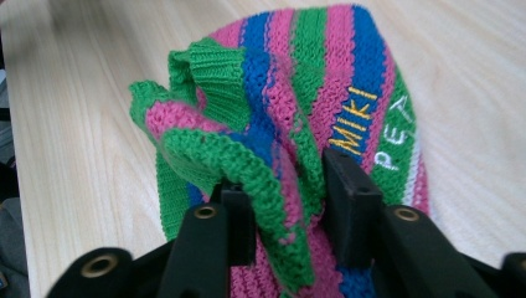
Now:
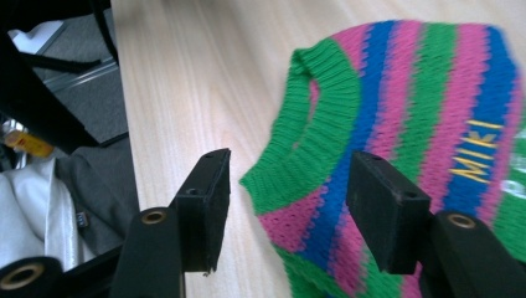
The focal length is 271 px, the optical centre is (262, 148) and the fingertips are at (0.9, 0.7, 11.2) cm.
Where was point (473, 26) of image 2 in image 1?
[339, 7]
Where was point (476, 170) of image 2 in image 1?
[353, 142]
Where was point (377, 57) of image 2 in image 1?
[255, 52]
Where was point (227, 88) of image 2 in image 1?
[119, 110]
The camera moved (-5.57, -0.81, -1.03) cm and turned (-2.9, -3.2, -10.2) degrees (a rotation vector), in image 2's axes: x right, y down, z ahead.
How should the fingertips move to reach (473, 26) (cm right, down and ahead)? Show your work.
Match in image 1: (339, 7)
Lens distortion: small
Without the rotation = (339, 7) rotated by (2.9, 3.2, 10.2) degrees = (384, 4)
Disparity in x = 384 - 473 = -89 px
Pixels from centre = 384 - 262 = 122 px
Depth = (focal length * move right - pixels from centre * move ahead) / disparity = (271 * (-5.57) - 122 * (-1.03)) / (-89) = (-1509.47 - (-125.66)) / (-89) = -1383.81 / (-89) = 15.5 cm
Right of the camera: about 12.2 cm
Down from the camera: about -7.1 cm
Offset = (right, down, depth) - fingertips = (12.2, -7.1, 15.5) - (0.9, 0.7, 11.2) = (11.3, -7.8, 4.3) cm
Would the fingertips close on that exact spot? no
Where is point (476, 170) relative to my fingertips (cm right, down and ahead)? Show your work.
Match in image 1: (353, 142)
Lens distortion: small
Without the rotation = (353, 142) rotated by (2.9, 3.2, 10.2) degrees = (371, 146)
Disparity in x = 371 - 476 = -105 px
Pixels from centre = 371 - 262 = 109 px
Depth = (focal length * move right - pixels from centre * move ahead) / disparity = (271 * (-5.57) - 109 * (-1.03)) / (-105) = (-1509.47 - (-112.27)) / (-105) = -1397.2 / (-105) = 13.3 cm
Right of the camera: about 10.7 cm
Down from the camera: about 1.1 cm
Offset = (right, down, depth) - fingertips = (10.7, 1.1, 13.3) - (0.9, 0.7, 11.2) = (9.8, 0.4, 2.1) cm
Would the fingertips close on that exact spot? no
